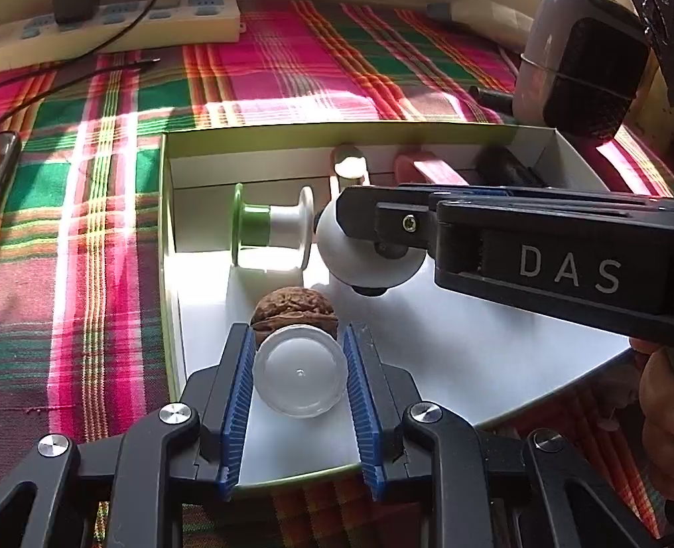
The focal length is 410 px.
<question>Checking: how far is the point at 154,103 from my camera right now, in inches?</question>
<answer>The camera is 9.0 in from the point at 154,103.</answer>
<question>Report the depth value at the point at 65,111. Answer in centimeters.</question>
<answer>The depth is 21.2 cm.</answer>
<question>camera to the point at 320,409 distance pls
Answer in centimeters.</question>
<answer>Close to 11.4 cm.</answer>
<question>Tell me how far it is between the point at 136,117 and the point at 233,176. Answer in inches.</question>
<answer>Roughly 3.6 in.</answer>
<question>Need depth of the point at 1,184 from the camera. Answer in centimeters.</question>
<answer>Depth: 15.6 cm.</answer>
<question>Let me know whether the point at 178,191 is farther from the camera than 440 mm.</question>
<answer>No</answer>
